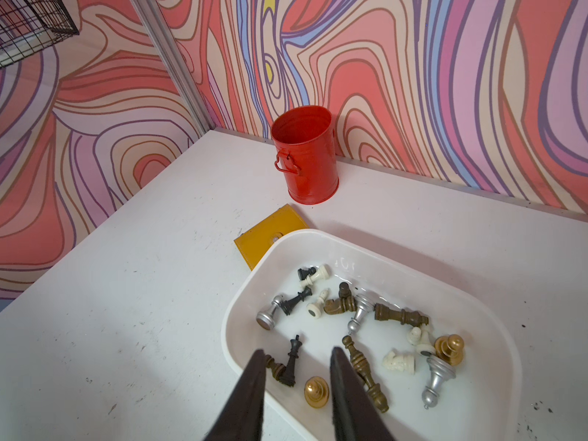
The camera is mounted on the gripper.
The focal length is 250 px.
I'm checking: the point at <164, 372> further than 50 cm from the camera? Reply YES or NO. NO
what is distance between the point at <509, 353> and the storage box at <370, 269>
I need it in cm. 13.6 cm
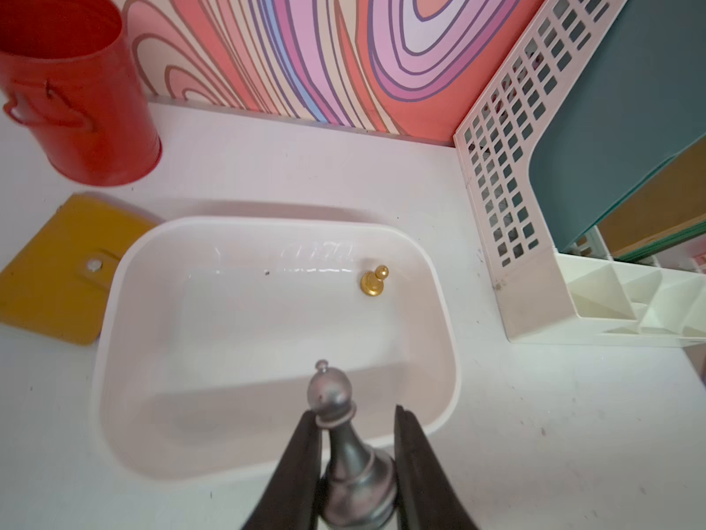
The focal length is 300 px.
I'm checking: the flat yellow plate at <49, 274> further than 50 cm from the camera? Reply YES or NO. NO
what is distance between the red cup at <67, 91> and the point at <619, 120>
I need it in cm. 43.6 cm
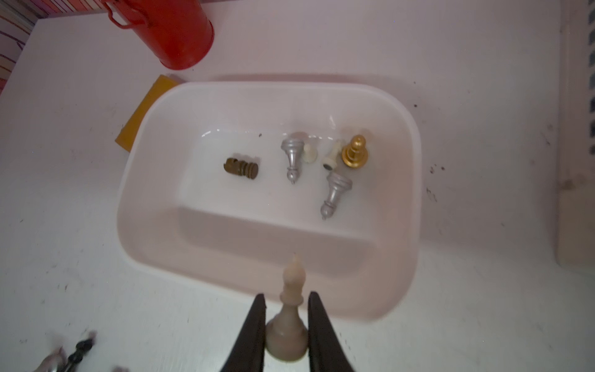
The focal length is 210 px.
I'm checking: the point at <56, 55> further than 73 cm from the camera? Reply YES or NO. NO
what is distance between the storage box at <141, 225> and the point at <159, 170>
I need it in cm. 6.0 cm
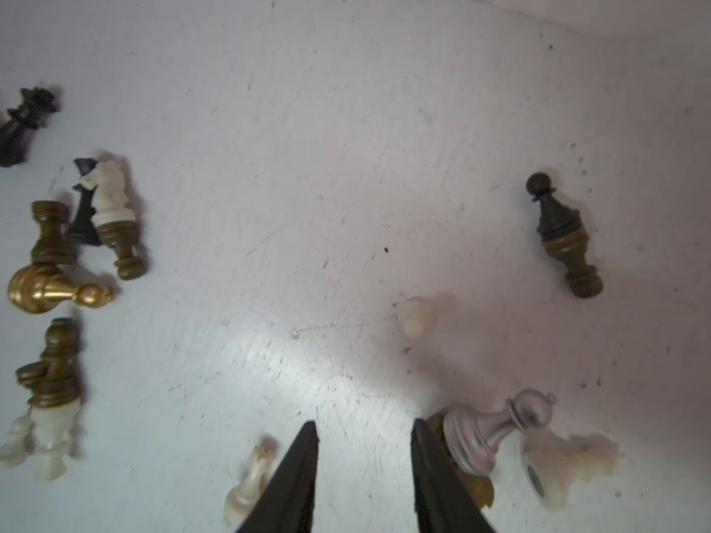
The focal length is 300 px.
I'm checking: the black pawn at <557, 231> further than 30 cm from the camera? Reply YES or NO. NO
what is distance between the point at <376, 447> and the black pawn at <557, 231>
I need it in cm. 12.3 cm
